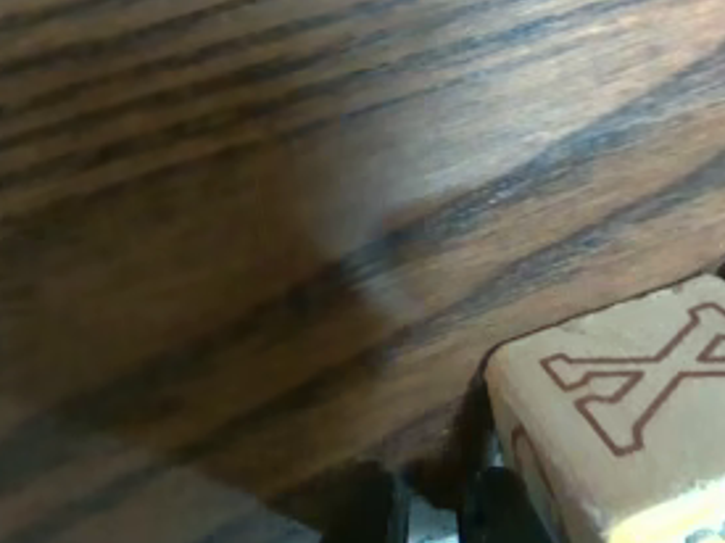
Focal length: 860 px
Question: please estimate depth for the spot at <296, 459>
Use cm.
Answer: Roughly 9.4 cm from the viewpoint.

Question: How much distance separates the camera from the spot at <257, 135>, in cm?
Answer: 8.1 cm or so.

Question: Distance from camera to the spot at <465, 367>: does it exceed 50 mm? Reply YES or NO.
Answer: YES

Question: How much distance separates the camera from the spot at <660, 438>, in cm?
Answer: It's about 7.6 cm away.

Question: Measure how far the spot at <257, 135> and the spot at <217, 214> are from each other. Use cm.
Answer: I'd say 0.9 cm.

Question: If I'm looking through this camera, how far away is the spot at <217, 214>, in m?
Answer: Close to 0.083 m.

